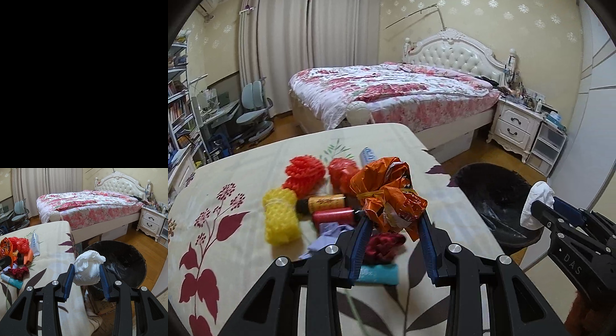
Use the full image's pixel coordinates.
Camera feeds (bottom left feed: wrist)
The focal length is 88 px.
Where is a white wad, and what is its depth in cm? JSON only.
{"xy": [88, 268], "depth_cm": 11.0}
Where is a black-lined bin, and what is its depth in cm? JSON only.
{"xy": [129, 261], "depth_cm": 40.1}
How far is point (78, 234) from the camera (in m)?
0.896
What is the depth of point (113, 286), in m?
0.073
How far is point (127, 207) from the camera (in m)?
1.129
